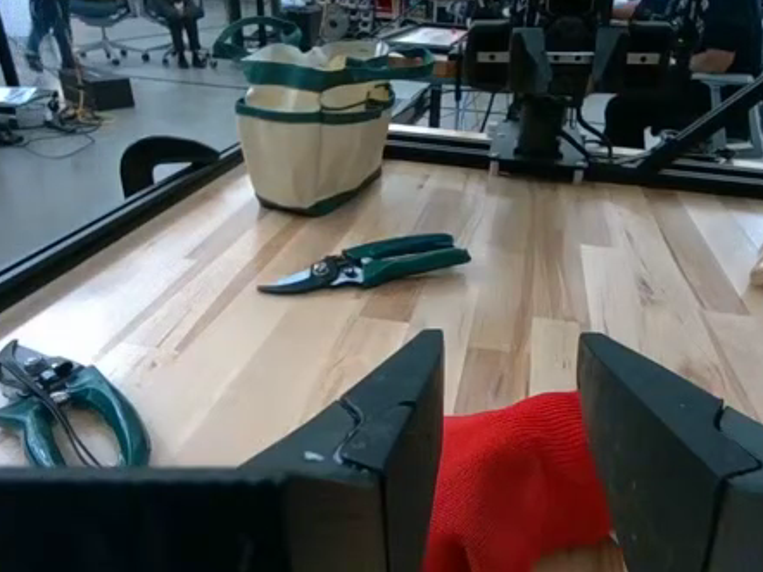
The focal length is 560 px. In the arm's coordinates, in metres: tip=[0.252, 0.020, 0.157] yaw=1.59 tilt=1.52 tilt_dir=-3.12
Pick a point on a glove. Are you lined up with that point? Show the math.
Glove: at (520, 500)
Going straight down, the gripper lands: below the picture
Error right in the picture: about 0.020 m
Error up in the picture: about 0.071 m
Picture right, in the arm's axes = (cos(yaw), sin(yaw)) = (cos(1.59), sin(1.59)) = (-0.019, 1.000)
Picture up, in the arm's axes = (-sin(yaw), cos(yaw)) = (-1.000, -0.019)
Move = error right * picture right + error up * picture up = 0.020 * (-0.019, 1.000) + 0.071 * (-1.000, -0.019) = (-0.071, 0.019) m
Goal = tip + move = (0.252, 0.020) + (-0.071, 0.019) = (0.181, 0.039) m
Length of the move = sqrt((-0.071)^2 + 0.019^2) = 0.073 m
Lined up (within 0.02 m)? 0.073 >= 0.02, so no
